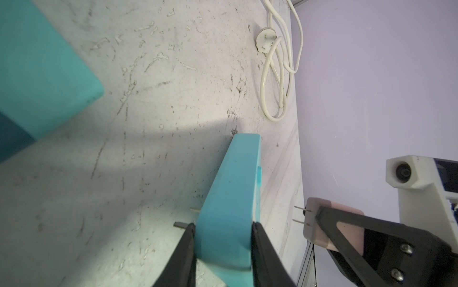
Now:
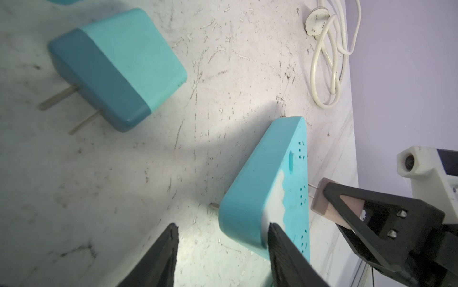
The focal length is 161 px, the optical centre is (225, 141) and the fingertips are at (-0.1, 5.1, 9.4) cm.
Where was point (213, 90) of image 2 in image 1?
[152, 104]
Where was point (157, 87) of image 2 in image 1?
[47, 105]
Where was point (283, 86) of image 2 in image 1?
[234, 99]
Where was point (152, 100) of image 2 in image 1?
[36, 124]
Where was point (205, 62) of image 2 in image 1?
[141, 71]
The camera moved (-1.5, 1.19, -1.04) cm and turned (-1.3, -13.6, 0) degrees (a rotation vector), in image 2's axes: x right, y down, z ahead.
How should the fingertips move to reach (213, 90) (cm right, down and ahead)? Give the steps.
Match in image 1: (152, 104)
Lens distortion: small
Without the rotation = (152, 104) rotated by (1.3, 13.6, 0) degrees = (194, 103)
Parallax in x = 194 - 213 = -19 px
Pixels from centre = 194 - 225 = -31 px
Depth = (focal length · move right - pixels from centre · move ahead) / parallax = (161 · (-1.5) - (-31) · (-1.04)) / (-19) = (-241.5 - 32.24) / (-19) = -273.74 / (-19) = 14.4 cm
Right of the camera ≈ -1.0 cm
Down from the camera ≈ -4.2 cm
Offset = (right, down, depth) - fingertips = (-1.0, -4.2, 14.4) - (-0.1, 5.1, 9.4) = (-0.9, -9.3, 5.0) cm
Between the fingers? no
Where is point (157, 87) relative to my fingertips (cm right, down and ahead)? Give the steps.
Match in image 1: (47, 105)
Lens distortion: small
Without the rotation = (47, 105) rotated by (1.3, 13.6, 0) degrees = (115, 108)
Parallax in x = 115 - 157 = -42 px
Pixels from centre = 115 - 225 = -110 px
Depth = (focal length · move right - pixels from centre · move ahead) / parallax = (161 · (-1.5) - (-110) · (-1.04)) / (-42) = (-241.5 - 114.4) / (-42) = -355.9 / (-42) = 8.5 cm
Right of the camera ≈ -3.6 cm
Down from the camera ≈ -2.6 cm
Offset = (right, down, depth) - fingertips = (-3.6, -2.6, 8.5) - (-0.1, 5.1, 9.4) = (-3.5, -7.7, -0.9) cm
Between the fingers? no
